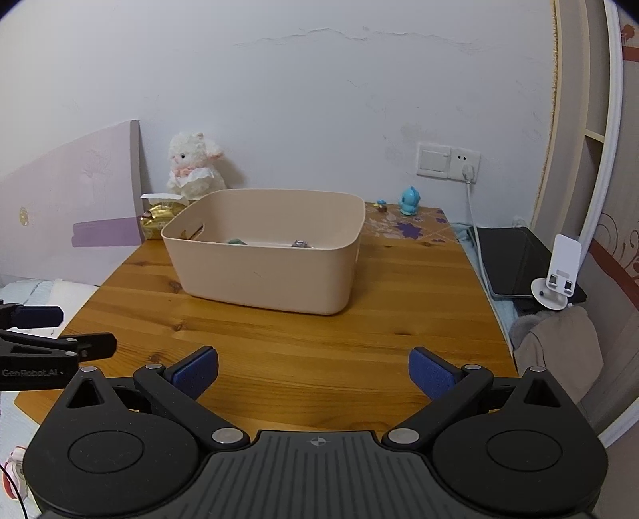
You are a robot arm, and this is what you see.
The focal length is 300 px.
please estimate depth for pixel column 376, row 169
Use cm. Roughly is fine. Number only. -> 72
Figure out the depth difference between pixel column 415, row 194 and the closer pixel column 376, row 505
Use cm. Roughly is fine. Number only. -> 64
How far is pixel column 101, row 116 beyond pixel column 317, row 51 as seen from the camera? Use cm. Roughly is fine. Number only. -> 10
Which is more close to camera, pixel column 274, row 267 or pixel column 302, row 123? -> pixel column 274, row 267
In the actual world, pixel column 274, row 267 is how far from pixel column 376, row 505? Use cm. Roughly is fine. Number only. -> 34
